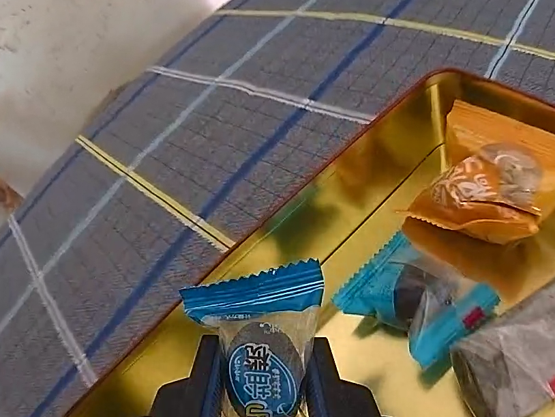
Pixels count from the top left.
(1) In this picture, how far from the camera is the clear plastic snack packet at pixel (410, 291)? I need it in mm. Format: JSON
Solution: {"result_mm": 144}
